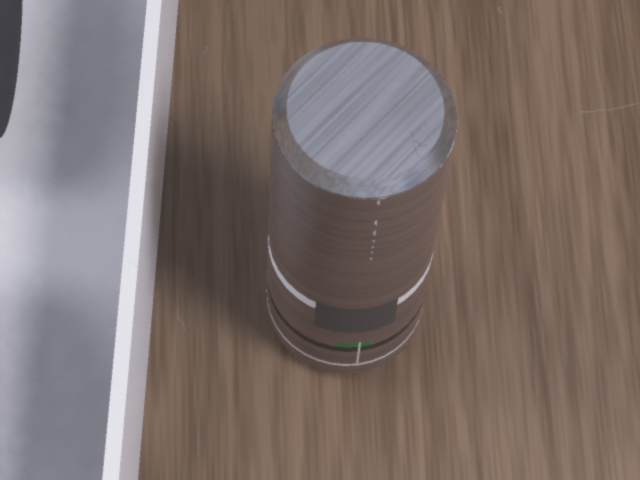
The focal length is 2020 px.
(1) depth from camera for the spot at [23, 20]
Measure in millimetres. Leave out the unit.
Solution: 737
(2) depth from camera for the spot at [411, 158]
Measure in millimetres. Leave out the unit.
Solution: 566
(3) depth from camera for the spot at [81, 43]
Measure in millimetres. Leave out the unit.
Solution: 733
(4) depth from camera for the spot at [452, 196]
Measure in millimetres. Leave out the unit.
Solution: 714
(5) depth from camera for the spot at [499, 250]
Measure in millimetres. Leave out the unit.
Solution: 705
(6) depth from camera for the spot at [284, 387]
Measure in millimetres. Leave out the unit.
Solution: 678
